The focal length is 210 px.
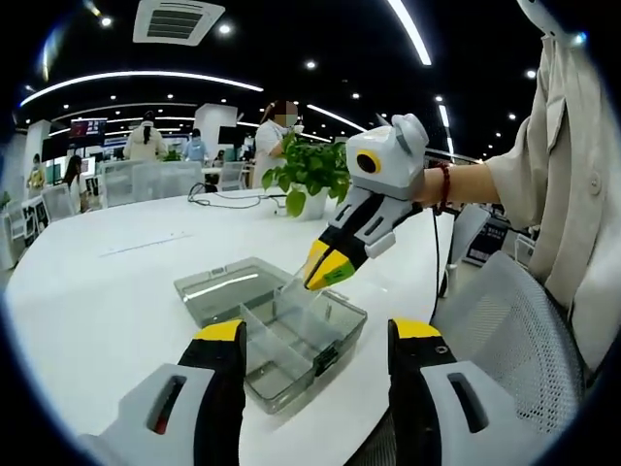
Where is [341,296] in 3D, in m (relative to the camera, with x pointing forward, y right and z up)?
(0.267, 0.034, -0.087)

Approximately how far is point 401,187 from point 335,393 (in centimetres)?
22.1

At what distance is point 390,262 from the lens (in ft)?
1.606

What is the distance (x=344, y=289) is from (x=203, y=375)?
12.73 inches

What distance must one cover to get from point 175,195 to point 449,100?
16.167 ft

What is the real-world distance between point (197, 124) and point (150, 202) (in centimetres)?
509.9

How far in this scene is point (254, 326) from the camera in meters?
0.204

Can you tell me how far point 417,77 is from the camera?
2.678 m

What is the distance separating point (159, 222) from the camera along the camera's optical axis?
0.538 metres

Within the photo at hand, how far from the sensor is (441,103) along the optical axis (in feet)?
10.515

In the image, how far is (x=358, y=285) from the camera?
14.87 inches

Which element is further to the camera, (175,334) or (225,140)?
(225,140)

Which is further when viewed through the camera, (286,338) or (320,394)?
(286,338)

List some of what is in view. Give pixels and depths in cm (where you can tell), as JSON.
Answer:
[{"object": "open clear plastic box", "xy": [300, 353]}, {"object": "potted plant", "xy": [308, 174], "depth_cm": 68.5}, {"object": "clear divider", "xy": [296, 295]}]

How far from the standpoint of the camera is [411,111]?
4.000 meters

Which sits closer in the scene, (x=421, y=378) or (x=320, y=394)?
(x=421, y=378)

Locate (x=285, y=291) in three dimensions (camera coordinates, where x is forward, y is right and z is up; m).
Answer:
(0.275, -0.042, -0.083)

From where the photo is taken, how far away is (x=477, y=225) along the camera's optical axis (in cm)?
94.6
